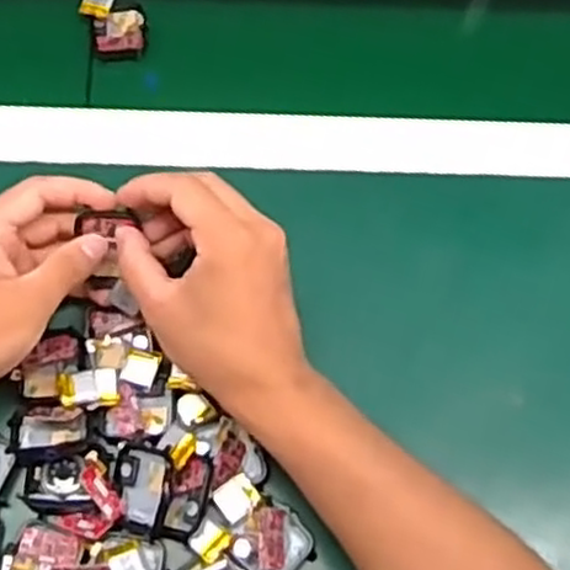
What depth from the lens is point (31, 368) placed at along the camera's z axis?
0.47 m

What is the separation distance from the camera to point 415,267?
0.51 metres

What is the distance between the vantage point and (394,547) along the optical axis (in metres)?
0.40

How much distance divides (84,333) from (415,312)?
191mm

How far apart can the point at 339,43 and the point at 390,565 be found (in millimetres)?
350

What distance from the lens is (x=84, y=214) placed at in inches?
17.92

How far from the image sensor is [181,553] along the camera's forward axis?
0.45 metres

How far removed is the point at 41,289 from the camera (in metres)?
0.43

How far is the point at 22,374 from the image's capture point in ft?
1.53

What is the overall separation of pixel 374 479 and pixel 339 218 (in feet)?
0.58

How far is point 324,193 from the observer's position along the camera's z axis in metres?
0.53

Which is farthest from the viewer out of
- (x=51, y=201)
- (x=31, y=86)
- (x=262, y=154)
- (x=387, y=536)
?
(x=31, y=86)

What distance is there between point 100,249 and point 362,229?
15.9cm

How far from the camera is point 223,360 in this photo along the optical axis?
41.5 centimetres

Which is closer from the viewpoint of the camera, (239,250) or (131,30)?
(239,250)

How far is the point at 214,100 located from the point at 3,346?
252 mm

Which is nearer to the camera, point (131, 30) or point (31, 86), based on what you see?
point (131, 30)

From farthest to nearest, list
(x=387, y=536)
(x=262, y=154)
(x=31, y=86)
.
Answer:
(x=31, y=86) > (x=262, y=154) > (x=387, y=536)

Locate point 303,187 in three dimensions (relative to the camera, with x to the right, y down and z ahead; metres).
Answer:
(0.011, -0.061, 0.535)

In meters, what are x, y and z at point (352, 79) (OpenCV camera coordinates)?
(0.047, -0.144, 0.604)

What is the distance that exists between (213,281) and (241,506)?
123mm

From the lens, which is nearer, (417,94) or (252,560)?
(252,560)

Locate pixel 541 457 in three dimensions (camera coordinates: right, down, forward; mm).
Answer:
(140, 94, 480)
